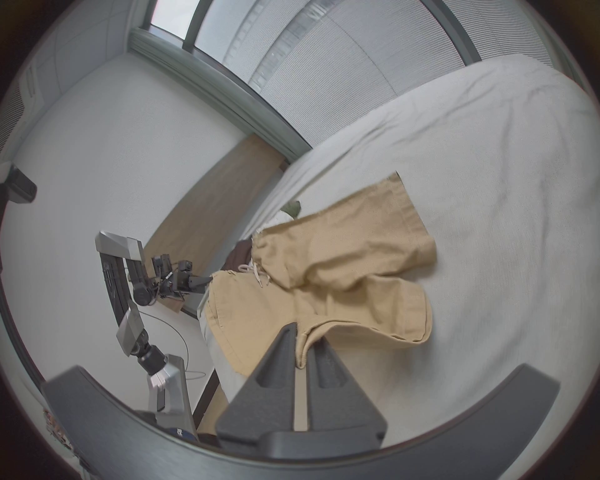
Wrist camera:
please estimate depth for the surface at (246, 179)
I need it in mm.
1186 mm
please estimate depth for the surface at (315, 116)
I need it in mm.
1080 mm
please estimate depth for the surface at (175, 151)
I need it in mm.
929 mm
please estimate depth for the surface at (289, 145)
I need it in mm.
1286 mm
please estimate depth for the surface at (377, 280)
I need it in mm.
172 mm
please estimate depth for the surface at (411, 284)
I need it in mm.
144 mm
